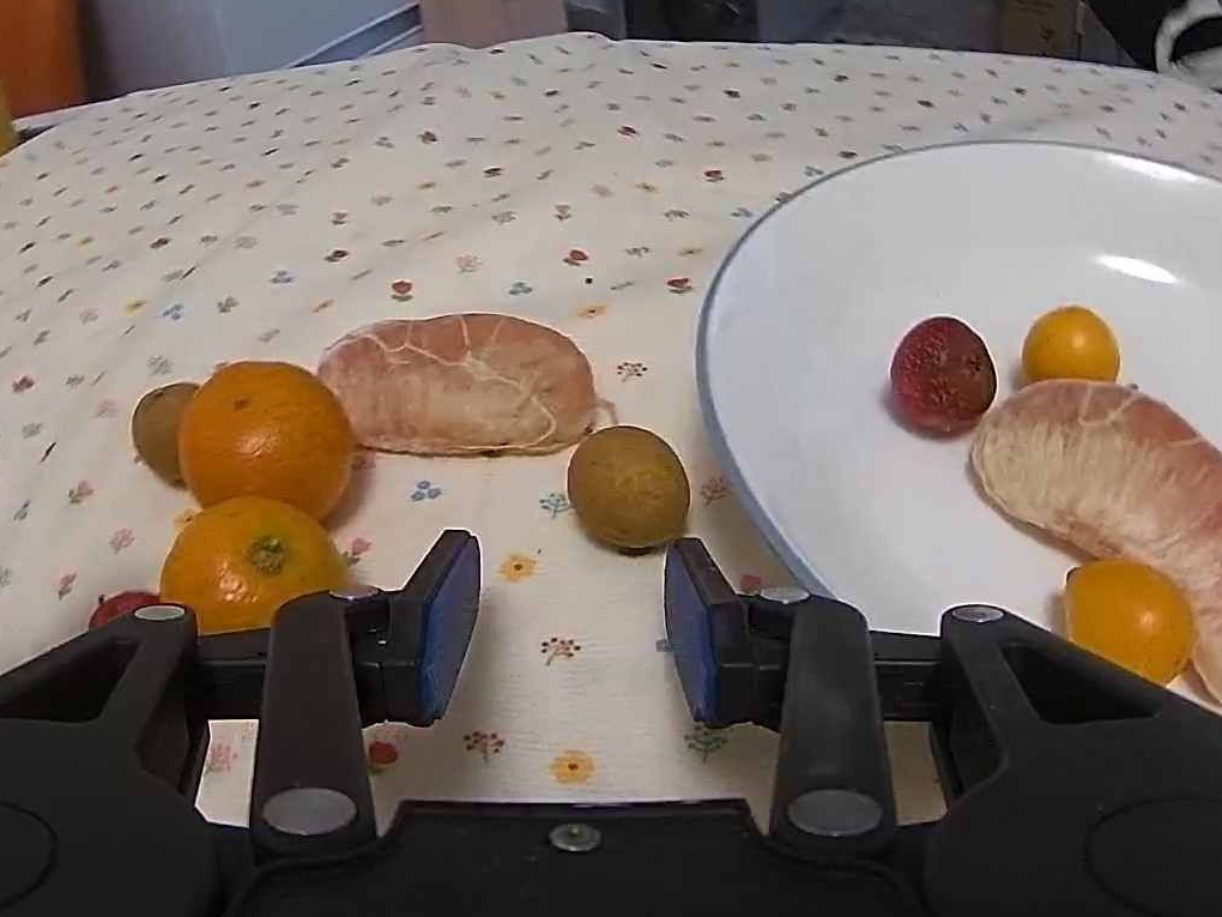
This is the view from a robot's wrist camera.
Operator: I need the width of the brown longan. Give it in millimetres. Just the number.
Robot: 25
Operator: As seen in the photo, which lies farther from the camera: the peeled pomelo segment or the dark red fruit?
Robot: dark red fruit
Operator: Do you think the flowered tablecloth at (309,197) or the brown longan is closer to the camera?
Robot: brown longan
